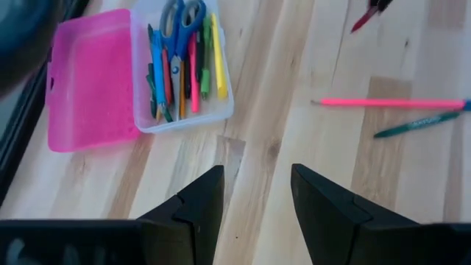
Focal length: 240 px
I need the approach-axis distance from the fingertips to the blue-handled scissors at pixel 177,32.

27.9 cm

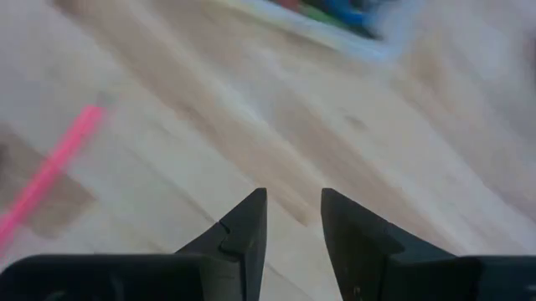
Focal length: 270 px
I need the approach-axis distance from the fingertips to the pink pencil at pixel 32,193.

8.0 cm

